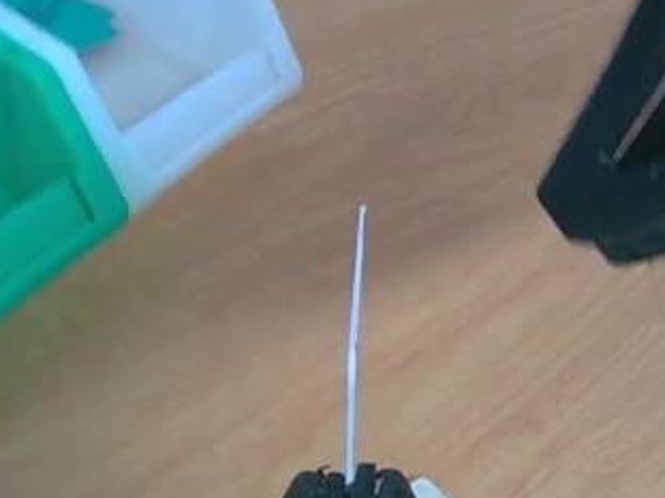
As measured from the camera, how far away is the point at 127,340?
1.081 feet

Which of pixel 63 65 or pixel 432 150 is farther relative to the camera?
pixel 432 150

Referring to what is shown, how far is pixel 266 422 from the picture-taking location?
318 mm

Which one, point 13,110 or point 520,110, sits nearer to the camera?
point 13,110

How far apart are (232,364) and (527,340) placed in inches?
5.10

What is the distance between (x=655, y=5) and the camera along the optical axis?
0.15 meters

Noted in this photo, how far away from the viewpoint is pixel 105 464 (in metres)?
0.30

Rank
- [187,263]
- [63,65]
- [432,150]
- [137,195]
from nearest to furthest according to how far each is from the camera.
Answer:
[63,65] < [137,195] < [187,263] < [432,150]

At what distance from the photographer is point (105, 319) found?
33.3 cm

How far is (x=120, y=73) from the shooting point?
16.56 inches

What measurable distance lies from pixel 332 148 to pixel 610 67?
0.877 ft

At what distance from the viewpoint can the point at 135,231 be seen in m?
0.36

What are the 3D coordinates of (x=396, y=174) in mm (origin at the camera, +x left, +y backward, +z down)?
(-32, -419, -38)

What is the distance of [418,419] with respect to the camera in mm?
331

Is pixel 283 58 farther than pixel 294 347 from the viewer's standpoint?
Yes

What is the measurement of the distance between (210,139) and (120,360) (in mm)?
103

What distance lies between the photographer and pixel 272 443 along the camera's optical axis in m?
0.31

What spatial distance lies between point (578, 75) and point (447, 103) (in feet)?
0.32

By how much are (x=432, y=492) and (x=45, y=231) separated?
0.17 m

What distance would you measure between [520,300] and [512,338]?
0.075 ft

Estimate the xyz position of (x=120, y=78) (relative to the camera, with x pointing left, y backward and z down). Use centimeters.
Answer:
(10.6, -42.0, -8.6)

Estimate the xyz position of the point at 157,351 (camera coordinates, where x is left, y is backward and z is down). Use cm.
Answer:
(6.8, -32.8, 4.0)

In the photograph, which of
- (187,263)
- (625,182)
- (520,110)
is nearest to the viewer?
(625,182)
